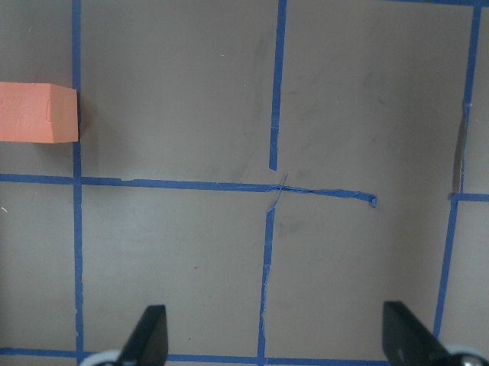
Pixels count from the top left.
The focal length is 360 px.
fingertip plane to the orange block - 223 millimeters
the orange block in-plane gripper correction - 233 millimeters left / 111 millimeters up
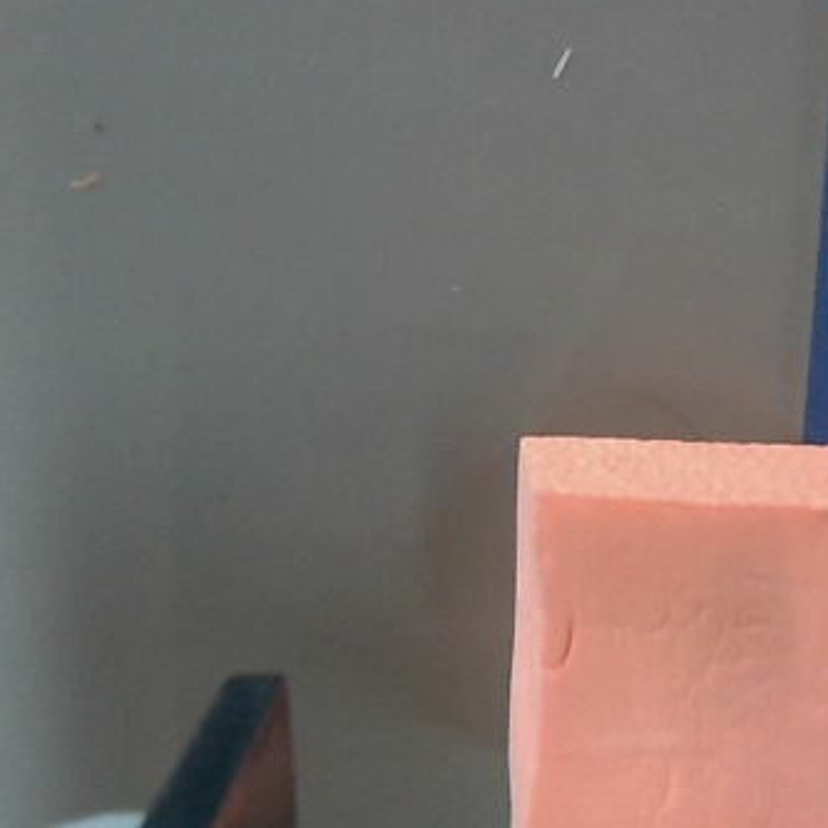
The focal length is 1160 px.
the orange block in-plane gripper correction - 13 millimeters right / 15 millimeters up
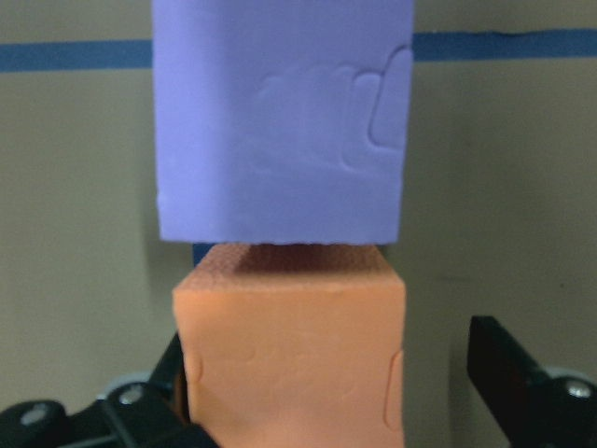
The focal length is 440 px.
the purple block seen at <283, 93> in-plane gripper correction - 16 millimeters left / 79 millimeters up
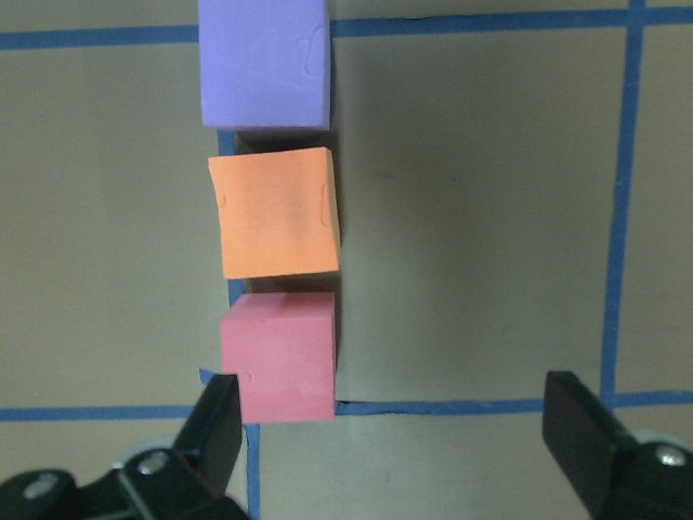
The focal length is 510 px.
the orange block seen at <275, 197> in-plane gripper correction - 54 millimeters left / 48 millimeters up
